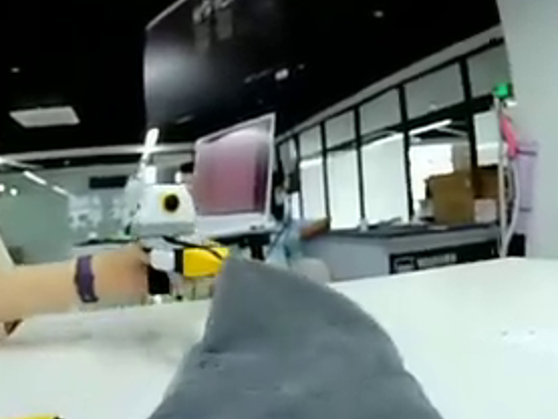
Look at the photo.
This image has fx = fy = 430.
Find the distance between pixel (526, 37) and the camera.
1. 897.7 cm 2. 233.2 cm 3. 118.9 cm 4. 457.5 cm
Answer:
2
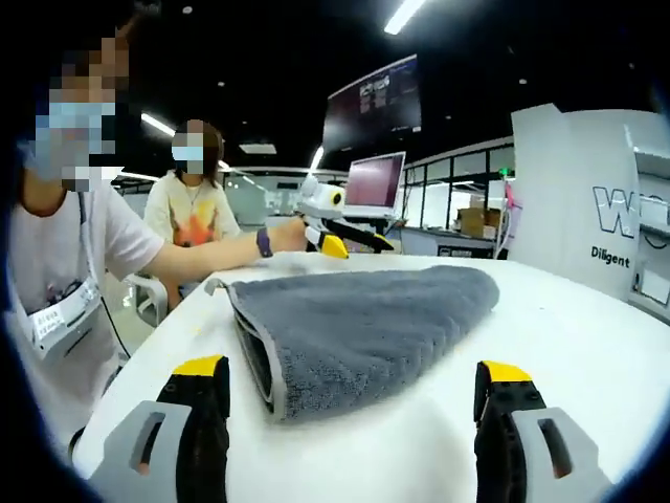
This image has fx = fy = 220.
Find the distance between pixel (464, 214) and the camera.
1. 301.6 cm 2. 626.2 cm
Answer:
1
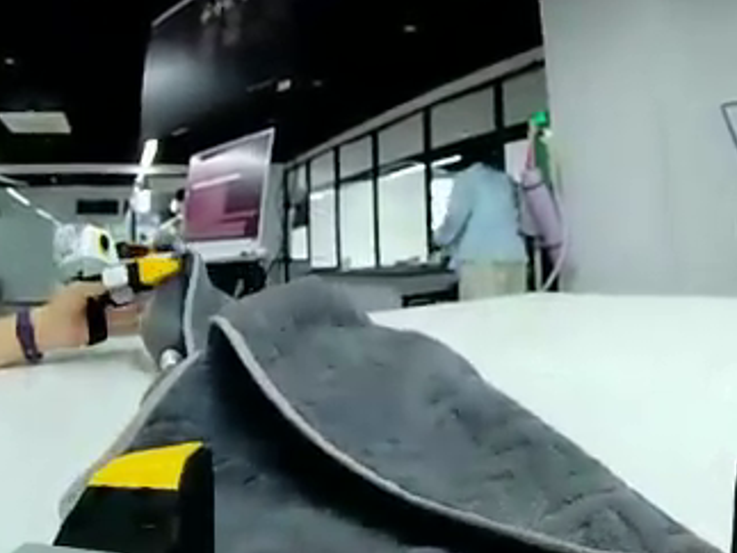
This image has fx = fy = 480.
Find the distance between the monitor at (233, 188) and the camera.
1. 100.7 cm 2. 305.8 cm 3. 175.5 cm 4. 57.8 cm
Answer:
1
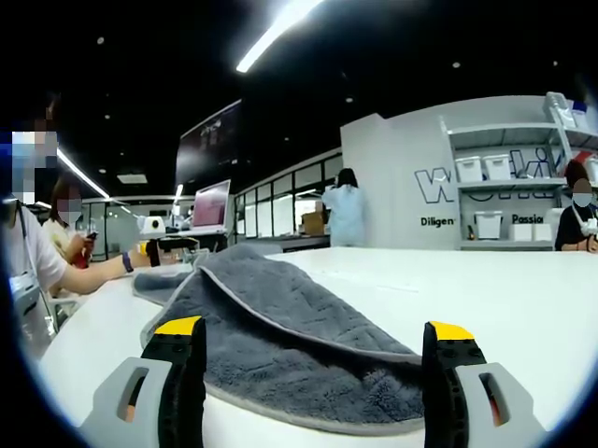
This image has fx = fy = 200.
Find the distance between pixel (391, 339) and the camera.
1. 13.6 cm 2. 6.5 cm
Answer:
1
